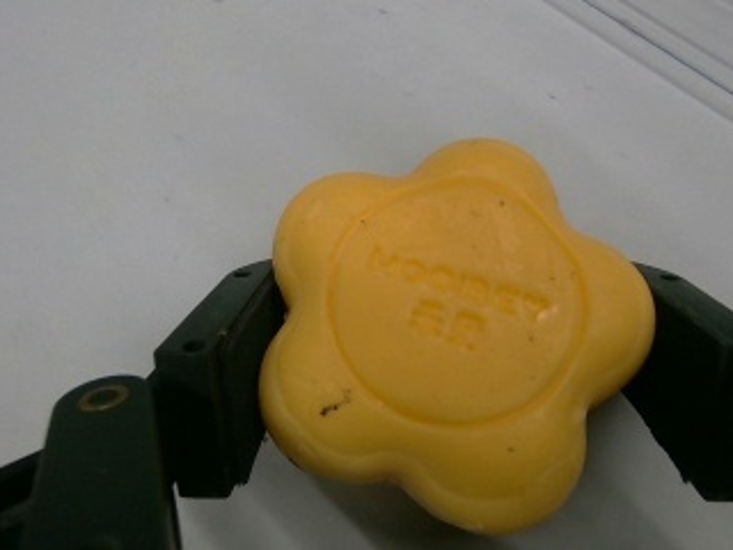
- distance camera the spot at (99, 303)
Roughly is fine.
- 11 centimeters
- how far away is the spot at (42, 72) from the camera in this shot
Roughly is fine.
- 14 centimeters
- Distance of the spot at (468, 74) from the lens? Roughly is fine.
- 13 centimeters
- I want to know how far the spot at (534, 260) is from the spot at (211, 271). Roughly is fine.
- 8 centimeters
- For this image, determine the depth of the spot at (534, 260). Roughly is fine.
- 6 centimeters
- Could you estimate how far the spot at (351, 209) is from the camera? Roughly is fine.
- 7 centimeters
